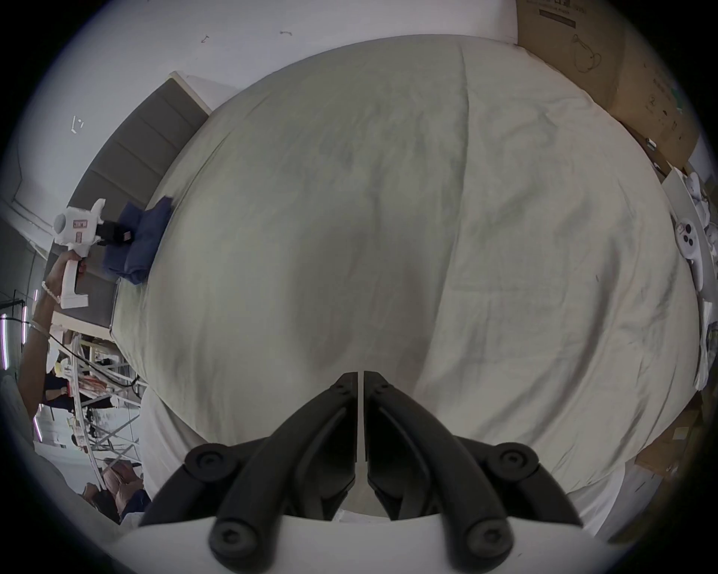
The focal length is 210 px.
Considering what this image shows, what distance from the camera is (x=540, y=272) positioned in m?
0.118

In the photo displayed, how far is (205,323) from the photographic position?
0.198 meters

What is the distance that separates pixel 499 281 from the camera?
126mm

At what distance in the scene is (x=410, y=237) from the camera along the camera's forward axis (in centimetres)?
15.4

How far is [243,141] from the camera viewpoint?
1.003 ft

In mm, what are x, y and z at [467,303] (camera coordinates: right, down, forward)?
(72, 10, 129)

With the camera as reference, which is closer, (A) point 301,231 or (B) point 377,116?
(A) point 301,231

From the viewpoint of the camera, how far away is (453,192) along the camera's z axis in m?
0.154

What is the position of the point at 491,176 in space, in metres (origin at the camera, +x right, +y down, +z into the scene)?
(0.117, -0.099, 0.148)

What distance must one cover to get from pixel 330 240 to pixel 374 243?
3.9cm

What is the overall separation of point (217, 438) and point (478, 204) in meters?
0.335

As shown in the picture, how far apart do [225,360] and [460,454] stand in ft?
0.691

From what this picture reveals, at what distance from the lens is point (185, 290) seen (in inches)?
8.95

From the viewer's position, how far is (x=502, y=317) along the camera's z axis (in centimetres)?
12.0

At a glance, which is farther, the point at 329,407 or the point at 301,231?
the point at 301,231

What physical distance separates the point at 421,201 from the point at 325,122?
0.676 feet

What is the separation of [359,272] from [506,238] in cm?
11.5

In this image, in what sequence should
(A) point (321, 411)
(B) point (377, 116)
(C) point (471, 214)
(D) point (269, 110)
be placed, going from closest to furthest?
(A) point (321, 411) → (C) point (471, 214) → (B) point (377, 116) → (D) point (269, 110)

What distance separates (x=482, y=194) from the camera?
0.146 m

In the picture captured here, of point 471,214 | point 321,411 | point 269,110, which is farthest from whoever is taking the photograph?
point 269,110

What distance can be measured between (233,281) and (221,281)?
2.3cm

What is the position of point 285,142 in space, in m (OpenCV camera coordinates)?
(-0.105, -0.208, 0.249)

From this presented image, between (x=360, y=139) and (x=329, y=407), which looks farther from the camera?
(x=360, y=139)
